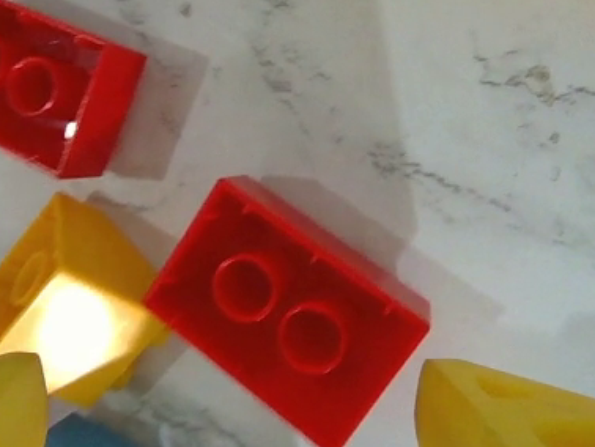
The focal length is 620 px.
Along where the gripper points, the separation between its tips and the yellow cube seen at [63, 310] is 3.3 cm.
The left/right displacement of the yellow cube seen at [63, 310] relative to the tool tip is 3.5 cm left.
